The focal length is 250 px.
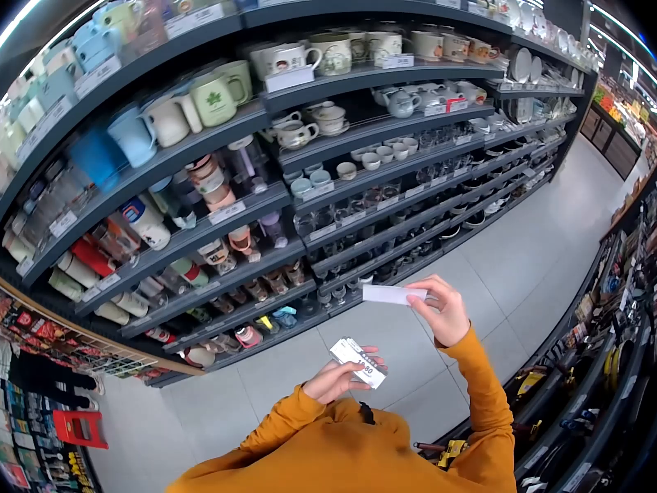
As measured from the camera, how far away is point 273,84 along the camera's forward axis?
0.42m

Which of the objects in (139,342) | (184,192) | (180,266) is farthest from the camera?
(139,342)

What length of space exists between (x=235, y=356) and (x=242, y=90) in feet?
4.63

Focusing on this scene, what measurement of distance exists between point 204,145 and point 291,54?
264 millimetres

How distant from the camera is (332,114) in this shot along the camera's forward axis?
1.939 feet

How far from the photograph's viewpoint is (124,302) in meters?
0.67

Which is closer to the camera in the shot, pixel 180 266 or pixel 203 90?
pixel 203 90

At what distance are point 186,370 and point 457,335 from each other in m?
1.57

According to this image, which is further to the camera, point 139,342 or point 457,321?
point 139,342

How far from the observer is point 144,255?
60.2 centimetres

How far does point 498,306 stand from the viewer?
1522mm

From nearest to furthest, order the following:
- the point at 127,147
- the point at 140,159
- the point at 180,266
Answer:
the point at 127,147
the point at 140,159
the point at 180,266

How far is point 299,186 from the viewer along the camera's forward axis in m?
0.74

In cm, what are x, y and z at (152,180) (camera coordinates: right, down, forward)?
(-40.1, -15.5, 46.1)

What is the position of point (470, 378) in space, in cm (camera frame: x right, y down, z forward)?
(23.5, 21.2, 32.2)

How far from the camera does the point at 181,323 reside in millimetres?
984

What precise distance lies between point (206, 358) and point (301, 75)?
148.4 centimetres

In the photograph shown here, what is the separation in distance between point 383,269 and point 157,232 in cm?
120.4

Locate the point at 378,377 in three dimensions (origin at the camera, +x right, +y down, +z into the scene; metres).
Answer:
(0.087, 0.219, 0.379)

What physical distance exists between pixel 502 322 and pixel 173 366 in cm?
215.9

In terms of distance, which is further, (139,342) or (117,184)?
(139,342)

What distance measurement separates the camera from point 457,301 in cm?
32.4

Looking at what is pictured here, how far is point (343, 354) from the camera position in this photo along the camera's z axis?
39.9 cm
